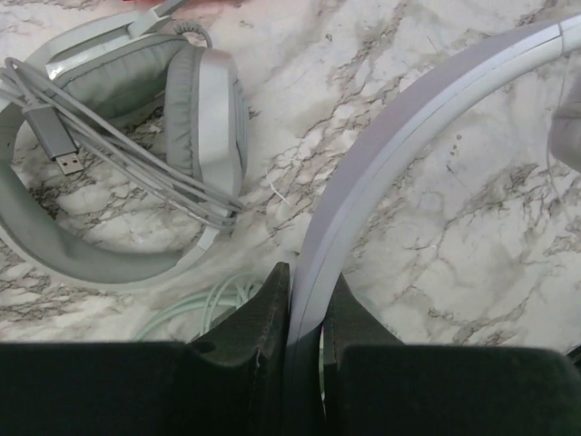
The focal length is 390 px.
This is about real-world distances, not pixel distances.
Going straight from point (254, 218) to point (379, 90) covers eighteen centimetres.
The nearer to the camera, of point (379, 90) and point (205, 68), is point (205, 68).
Point (254, 218) has a depth from the camera of thirty-seven centimetres.
The distance between the lens and point (568, 346) is forty-one centimetres.
In camera coordinates, point (306, 54) has a depth of thirty-eight centimetres.
